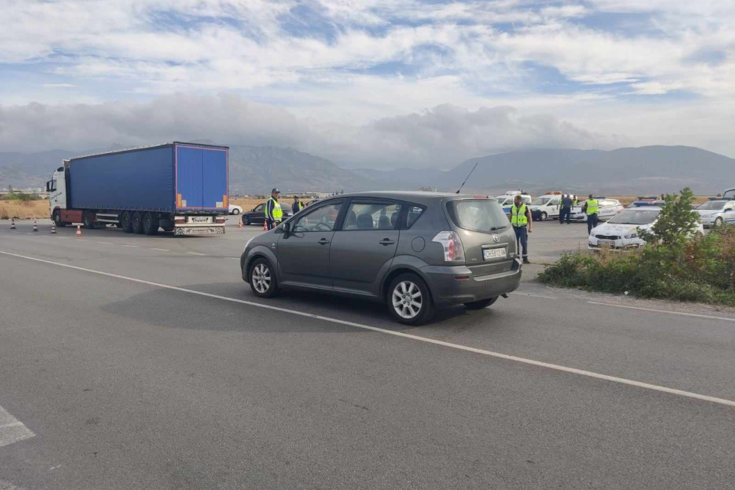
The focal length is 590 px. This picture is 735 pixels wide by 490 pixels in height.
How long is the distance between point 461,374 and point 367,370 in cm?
86

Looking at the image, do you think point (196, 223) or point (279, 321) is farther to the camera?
point (196, 223)

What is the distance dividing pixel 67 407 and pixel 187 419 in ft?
3.34

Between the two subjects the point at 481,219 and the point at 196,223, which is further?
the point at 196,223

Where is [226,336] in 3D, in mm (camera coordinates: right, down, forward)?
(-1618, 1048, 6816)

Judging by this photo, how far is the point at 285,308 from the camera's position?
27.6ft

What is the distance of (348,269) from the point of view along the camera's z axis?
7.88m

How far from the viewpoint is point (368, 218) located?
7.86m

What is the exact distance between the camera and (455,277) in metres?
6.99

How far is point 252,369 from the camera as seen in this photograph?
218 inches

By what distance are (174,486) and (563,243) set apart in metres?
19.7

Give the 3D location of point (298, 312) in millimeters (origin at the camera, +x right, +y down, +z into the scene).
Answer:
(-943, 922, 8094)

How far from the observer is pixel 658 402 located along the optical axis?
468 cm

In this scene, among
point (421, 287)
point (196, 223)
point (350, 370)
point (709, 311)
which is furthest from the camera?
point (196, 223)

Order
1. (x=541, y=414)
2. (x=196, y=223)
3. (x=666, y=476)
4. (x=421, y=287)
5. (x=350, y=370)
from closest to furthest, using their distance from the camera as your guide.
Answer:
(x=666, y=476)
(x=541, y=414)
(x=350, y=370)
(x=421, y=287)
(x=196, y=223)

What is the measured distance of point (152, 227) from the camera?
83.3 feet

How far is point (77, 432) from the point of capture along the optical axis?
13.4 feet

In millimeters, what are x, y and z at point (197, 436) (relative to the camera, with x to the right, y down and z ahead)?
(-1145, 1289, 4016)

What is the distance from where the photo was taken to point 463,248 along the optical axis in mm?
7125

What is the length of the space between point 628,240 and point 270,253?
11.0m

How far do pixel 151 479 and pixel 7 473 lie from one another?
90 centimetres

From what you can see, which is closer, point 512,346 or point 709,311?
point 512,346

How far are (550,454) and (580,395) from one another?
127 cm
